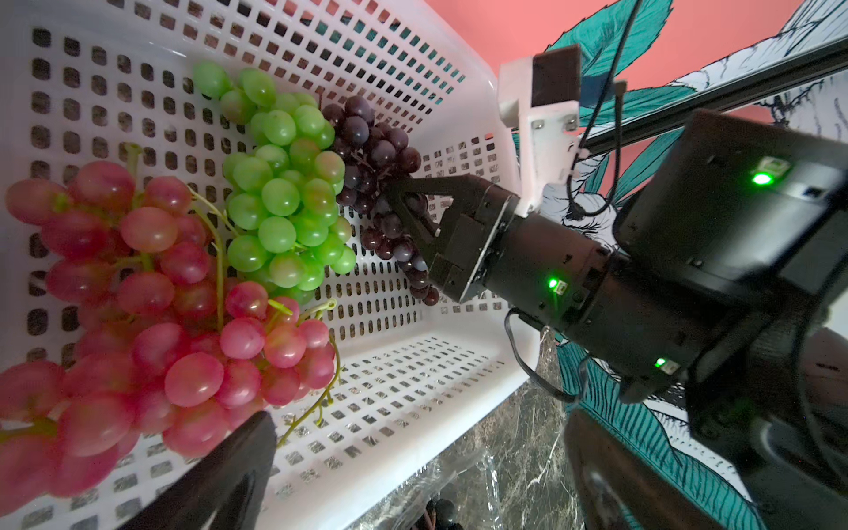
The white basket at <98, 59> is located 23.4 centimetres from the end effector's fingertips.
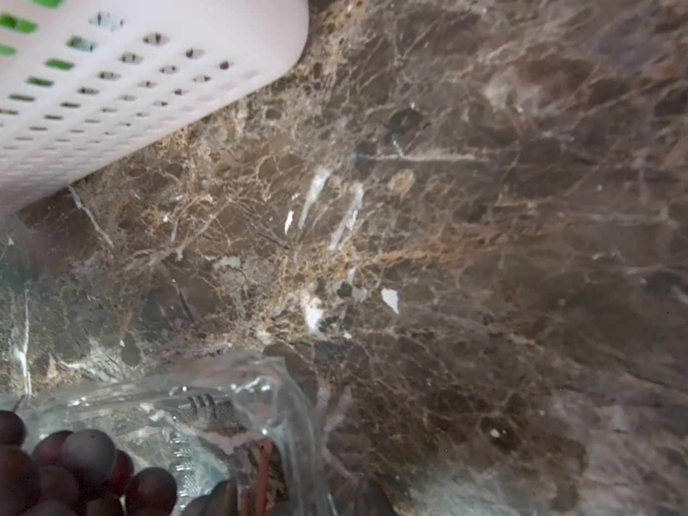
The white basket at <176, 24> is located 11.4 centimetres from the end effector's fingertips.
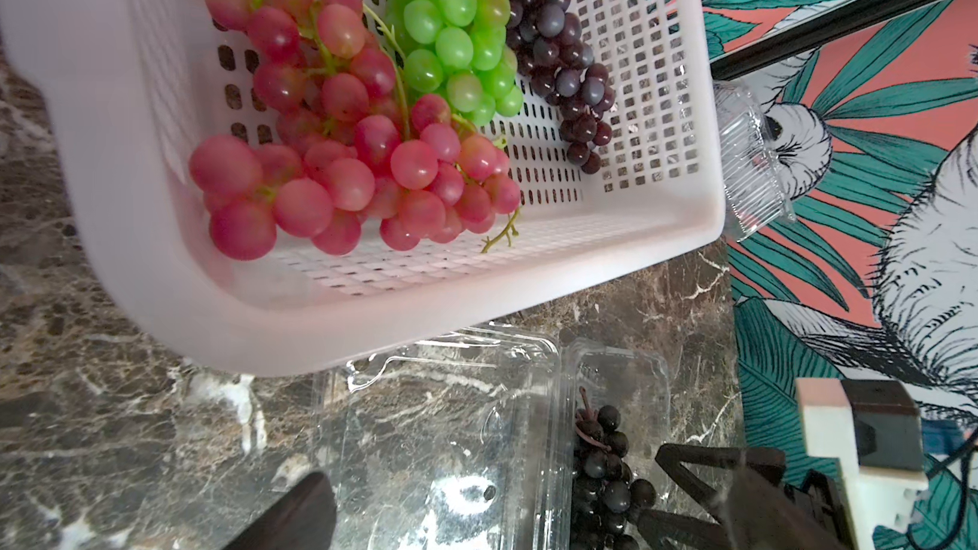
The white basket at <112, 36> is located 12.2 centimetres from the end effector's fingertips.
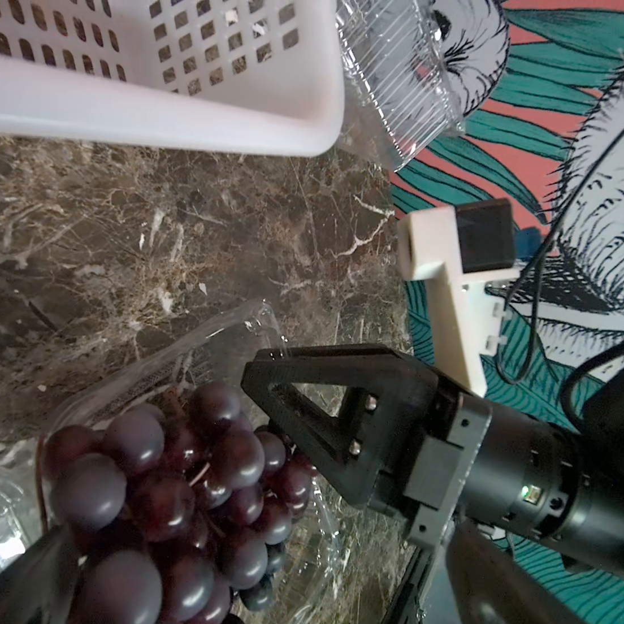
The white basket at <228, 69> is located 19.9 centimetres from the end effector's fingertips.
